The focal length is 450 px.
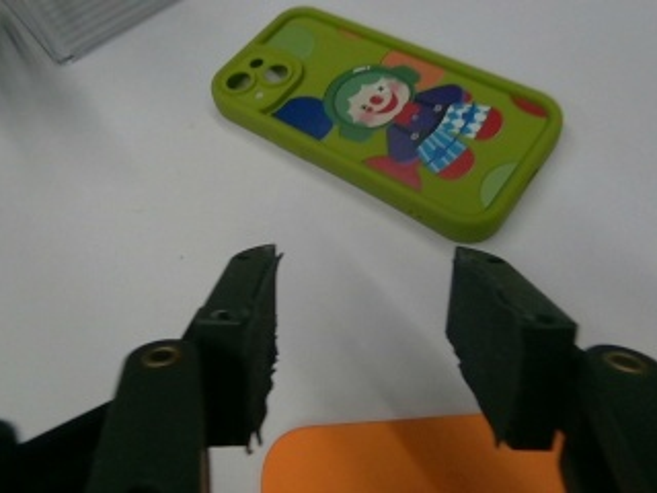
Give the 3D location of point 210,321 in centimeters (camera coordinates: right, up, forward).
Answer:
(-1.9, -1.2, 7.1)

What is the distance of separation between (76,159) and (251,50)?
105mm

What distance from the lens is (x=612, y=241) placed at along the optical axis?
167 millimetres

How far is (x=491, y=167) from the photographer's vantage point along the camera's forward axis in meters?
0.175

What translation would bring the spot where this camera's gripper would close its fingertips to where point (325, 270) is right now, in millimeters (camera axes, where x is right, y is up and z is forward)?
(-8, -3, 65)

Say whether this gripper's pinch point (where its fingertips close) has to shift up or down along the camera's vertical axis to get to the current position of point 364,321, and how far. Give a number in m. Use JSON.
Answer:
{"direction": "down", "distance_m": 0.021}

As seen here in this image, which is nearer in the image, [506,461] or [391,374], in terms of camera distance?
[506,461]

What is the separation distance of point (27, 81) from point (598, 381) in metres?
0.316

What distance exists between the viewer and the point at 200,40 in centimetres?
25.4

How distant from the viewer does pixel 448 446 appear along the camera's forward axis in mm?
135

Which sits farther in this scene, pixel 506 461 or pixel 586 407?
pixel 506 461

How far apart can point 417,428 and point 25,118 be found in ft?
0.849

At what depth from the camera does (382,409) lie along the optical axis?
0.495 ft

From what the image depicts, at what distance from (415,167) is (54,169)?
18.1cm

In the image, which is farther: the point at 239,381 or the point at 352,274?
the point at 352,274

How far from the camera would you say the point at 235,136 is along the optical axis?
0.710 feet

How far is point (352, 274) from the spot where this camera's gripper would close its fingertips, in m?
0.063

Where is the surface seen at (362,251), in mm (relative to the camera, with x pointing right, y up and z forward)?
(13, -2, 179)

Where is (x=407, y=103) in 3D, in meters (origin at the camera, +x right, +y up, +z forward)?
(0.035, 0.062, 0.196)

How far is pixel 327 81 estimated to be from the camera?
20.8cm

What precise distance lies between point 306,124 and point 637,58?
154mm

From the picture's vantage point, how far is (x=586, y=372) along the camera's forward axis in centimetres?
6.6

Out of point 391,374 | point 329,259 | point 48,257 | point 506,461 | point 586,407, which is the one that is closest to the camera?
point 586,407

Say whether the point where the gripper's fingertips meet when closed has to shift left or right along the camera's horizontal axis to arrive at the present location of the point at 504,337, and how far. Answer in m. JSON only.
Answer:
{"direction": "right", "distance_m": 0.023}

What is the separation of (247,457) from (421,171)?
0.404ft

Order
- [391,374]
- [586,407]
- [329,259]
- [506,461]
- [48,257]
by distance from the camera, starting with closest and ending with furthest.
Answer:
[586,407], [506,461], [391,374], [329,259], [48,257]

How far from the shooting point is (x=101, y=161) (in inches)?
8.73
